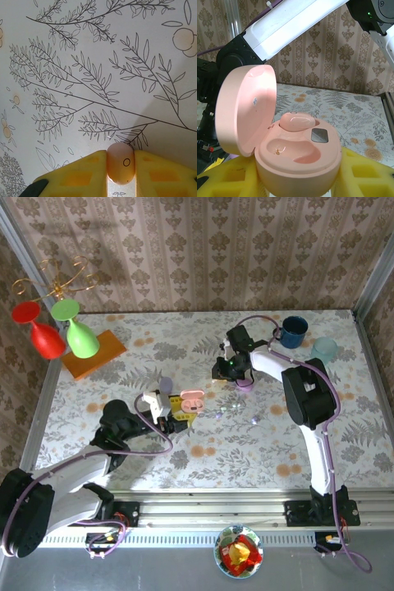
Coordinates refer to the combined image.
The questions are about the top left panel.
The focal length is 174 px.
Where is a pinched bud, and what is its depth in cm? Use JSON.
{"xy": [120, 162], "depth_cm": 8.5}
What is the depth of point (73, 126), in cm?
11.8
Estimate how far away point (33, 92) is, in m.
0.14
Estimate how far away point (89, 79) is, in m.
0.10
